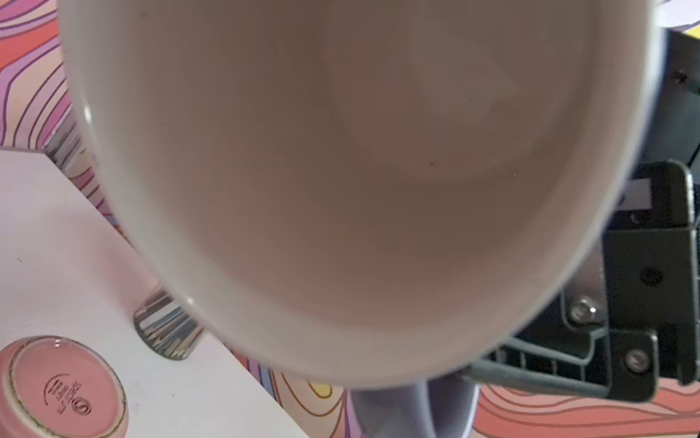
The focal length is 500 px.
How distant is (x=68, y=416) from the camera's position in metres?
0.271

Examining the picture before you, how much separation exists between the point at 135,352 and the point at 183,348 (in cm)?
5.8

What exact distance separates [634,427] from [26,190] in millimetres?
848

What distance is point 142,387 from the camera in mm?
512

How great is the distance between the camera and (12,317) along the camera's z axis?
1.463ft

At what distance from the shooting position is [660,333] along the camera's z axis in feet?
0.532

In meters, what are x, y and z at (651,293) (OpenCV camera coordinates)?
(0.092, 0.022, 0.164)

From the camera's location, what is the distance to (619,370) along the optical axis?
0.515 feet

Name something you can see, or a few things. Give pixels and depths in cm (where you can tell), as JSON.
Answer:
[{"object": "handle", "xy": [414, 427]}, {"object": "pink mug", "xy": [65, 392], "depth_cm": 28.3}]

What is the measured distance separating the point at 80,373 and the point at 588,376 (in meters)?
0.282

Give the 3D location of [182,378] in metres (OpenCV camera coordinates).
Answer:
(-0.200, 0.175, 0.575)

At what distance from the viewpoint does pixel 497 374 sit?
0.427ft

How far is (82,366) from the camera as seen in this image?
0.303 meters

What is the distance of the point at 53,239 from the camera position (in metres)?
0.585
